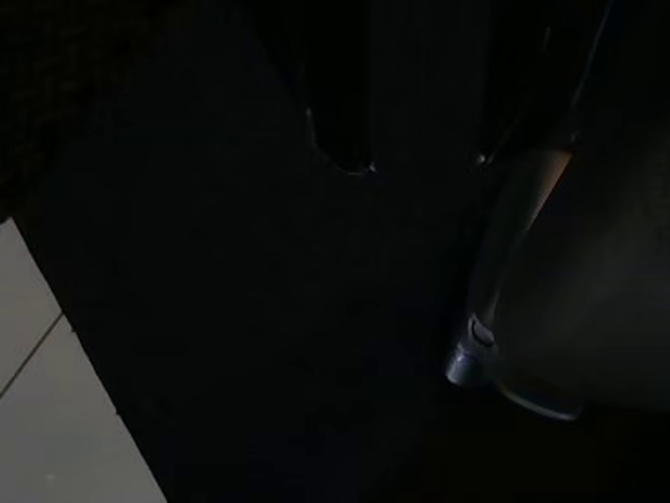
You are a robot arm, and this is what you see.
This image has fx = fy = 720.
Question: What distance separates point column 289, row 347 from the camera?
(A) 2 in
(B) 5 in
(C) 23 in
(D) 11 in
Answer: (C) 23 in

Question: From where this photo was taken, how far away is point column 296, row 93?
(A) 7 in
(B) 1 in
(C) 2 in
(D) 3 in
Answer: (D) 3 in

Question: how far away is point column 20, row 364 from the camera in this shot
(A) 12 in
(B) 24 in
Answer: (B) 24 in

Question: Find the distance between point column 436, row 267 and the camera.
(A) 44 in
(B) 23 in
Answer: (B) 23 in

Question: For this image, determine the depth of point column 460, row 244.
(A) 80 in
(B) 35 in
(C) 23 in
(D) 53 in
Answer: (C) 23 in

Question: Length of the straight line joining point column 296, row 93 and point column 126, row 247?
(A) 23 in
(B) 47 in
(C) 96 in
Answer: (A) 23 in

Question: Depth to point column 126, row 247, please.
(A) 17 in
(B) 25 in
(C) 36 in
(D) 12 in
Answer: (B) 25 in

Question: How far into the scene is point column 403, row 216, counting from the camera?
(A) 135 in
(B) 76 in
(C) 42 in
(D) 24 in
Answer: (D) 24 in

